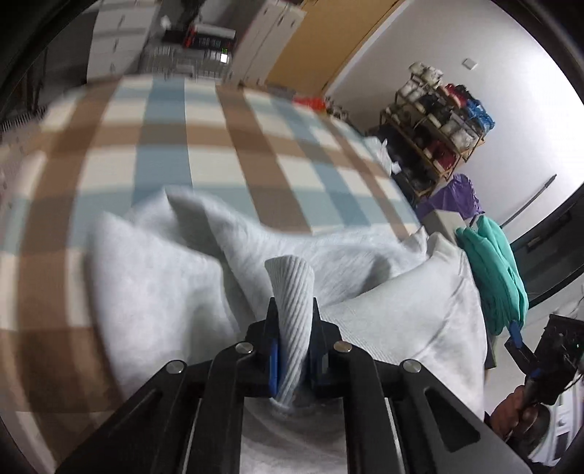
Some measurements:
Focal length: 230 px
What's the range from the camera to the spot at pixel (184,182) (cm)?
Roughly 23 centimeters.
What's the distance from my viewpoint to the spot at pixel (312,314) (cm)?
Roughly 9 centimeters.
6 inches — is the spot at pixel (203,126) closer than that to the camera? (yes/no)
No.
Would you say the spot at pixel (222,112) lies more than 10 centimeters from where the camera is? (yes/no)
Yes.
